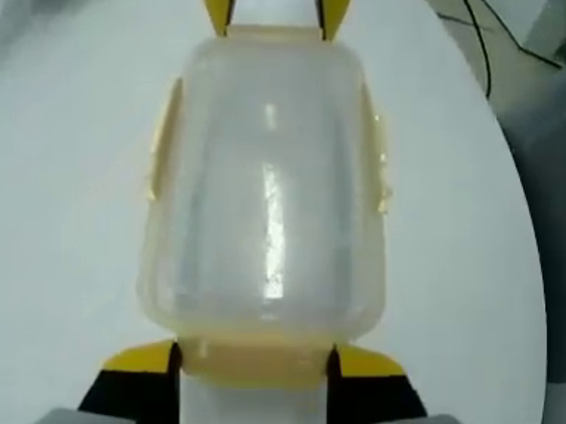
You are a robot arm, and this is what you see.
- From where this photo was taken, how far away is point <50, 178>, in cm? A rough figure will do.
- Its depth is about 22 centimeters.
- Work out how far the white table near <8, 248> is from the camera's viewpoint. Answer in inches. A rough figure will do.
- I'd estimate 8 inches.
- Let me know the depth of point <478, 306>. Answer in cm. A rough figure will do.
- I'd estimate 20 centimeters.
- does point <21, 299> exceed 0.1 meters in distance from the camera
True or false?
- True.
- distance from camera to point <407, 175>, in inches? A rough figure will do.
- 9 inches from the camera.
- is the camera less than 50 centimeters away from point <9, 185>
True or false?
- True.
